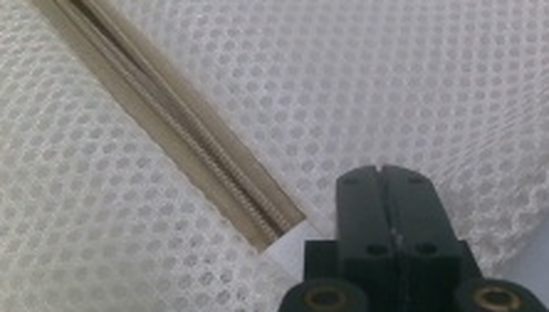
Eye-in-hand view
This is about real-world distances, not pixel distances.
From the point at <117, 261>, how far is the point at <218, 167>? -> 0.025 metres
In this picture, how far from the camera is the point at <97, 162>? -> 0.105 metres
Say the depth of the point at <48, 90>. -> 0.118 metres
